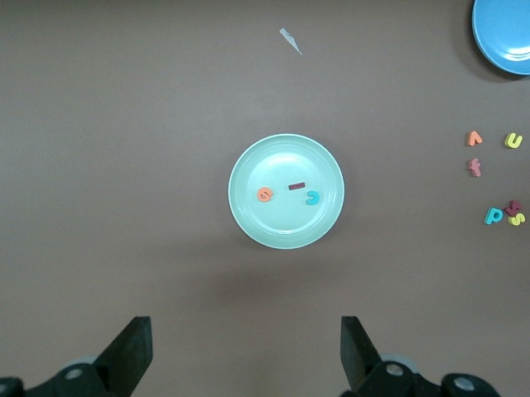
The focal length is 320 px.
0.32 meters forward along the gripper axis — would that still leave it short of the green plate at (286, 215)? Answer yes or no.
yes

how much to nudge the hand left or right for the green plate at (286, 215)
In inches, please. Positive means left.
-1.7

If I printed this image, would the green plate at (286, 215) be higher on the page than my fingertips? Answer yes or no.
yes

